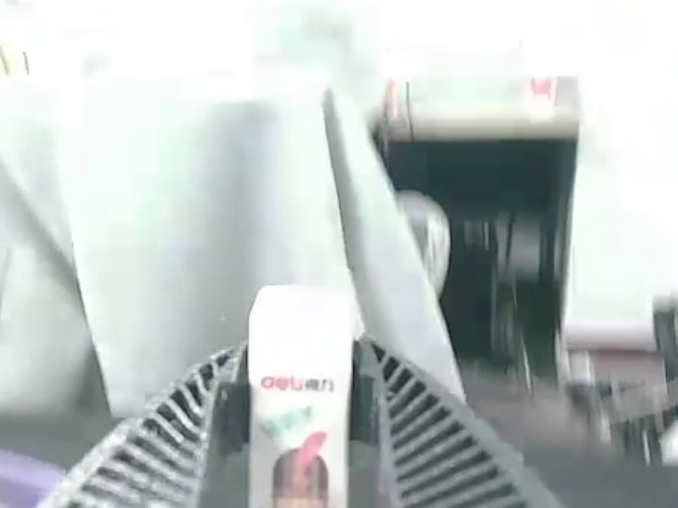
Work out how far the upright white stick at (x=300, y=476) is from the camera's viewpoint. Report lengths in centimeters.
About 13 cm from the camera.
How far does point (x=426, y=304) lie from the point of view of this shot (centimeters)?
Maybe 62 cm.
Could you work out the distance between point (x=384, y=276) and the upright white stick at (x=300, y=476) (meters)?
Just about 0.48 m.
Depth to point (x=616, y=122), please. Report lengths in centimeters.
167 cm from the camera.
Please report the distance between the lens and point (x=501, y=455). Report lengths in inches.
Somewhere near 4 in.
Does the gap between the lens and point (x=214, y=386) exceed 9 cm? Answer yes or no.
yes
